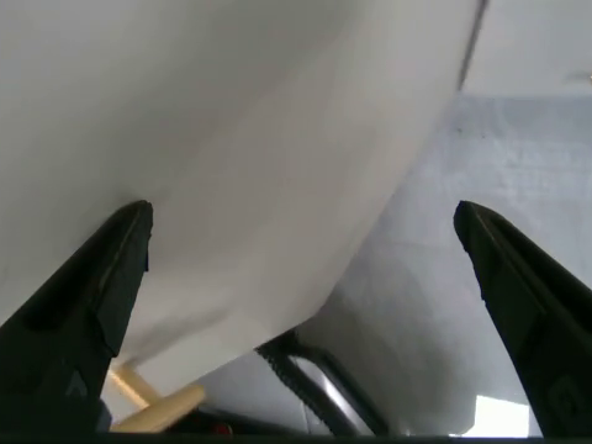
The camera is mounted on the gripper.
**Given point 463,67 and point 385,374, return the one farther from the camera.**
point 385,374

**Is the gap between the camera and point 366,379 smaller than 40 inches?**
Yes

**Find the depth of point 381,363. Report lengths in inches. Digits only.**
29.0

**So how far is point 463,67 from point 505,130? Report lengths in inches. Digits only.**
8.4

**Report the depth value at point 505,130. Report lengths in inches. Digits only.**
27.8

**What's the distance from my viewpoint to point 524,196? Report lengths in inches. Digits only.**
27.2

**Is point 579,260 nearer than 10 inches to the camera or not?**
No

